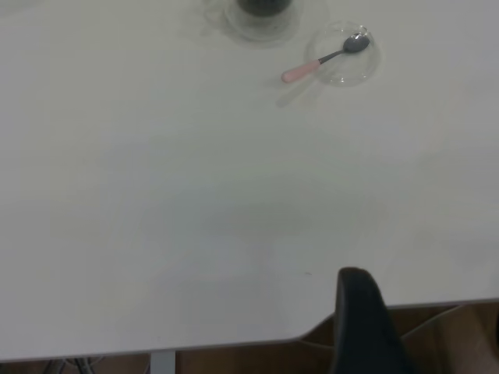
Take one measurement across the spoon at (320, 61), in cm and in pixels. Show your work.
Physical size ≈ 12.0 cm
Edge pixels: (282, 80), (367, 38)
Size in the image = √((367 − 282)² + (80 − 38)²) = 95 px
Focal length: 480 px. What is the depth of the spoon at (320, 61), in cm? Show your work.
Depth = focal length × physical size / size in the image = 480 × 12.0 / 95 = 60.6 cm
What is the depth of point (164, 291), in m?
0.468
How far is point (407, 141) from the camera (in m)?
0.534
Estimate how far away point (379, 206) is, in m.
0.501
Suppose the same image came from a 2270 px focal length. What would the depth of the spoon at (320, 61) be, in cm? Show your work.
Depth = focal length × physical size / size in the image = 2270 × 12.0 / 95 = 286.7 cm
